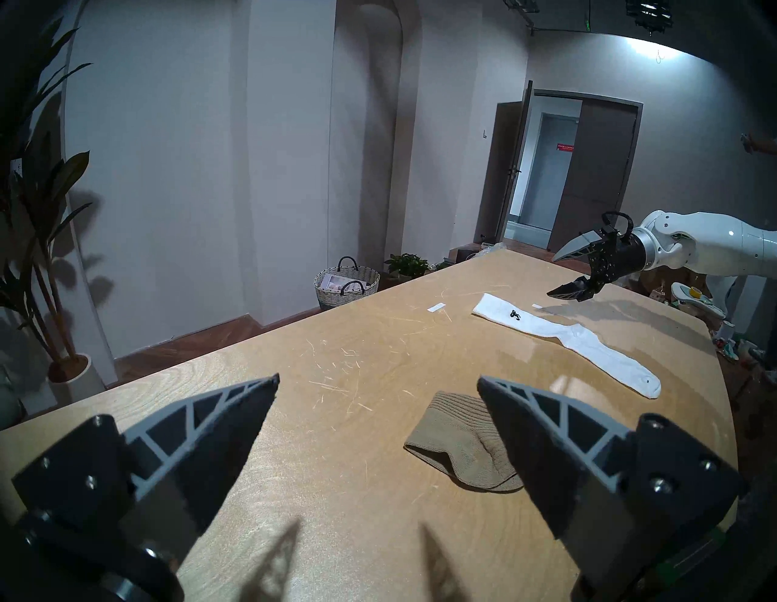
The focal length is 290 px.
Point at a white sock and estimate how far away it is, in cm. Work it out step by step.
Location: (575, 337)
Edge pixels: (482, 297), (660, 383)
Size in the image = sqrt((660 - 482)^2 + (383 - 297)^2) = 198 px
Actual size: about 29.8 cm
Distance = focal length * actual size / size in the image = 290 * 29.8 / 198 = 43.6 cm
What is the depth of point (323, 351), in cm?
37.8
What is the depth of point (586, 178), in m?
3.66
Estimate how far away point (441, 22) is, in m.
1.93
